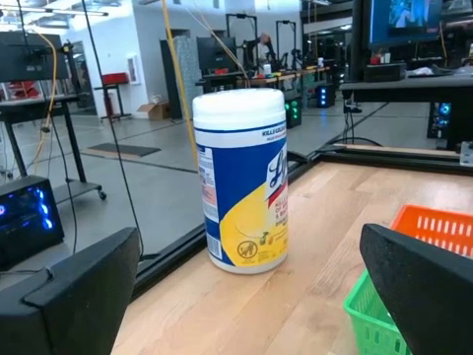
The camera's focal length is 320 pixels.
How far is the tub near (239, 177) from my fingertips?
=> 220 millimetres
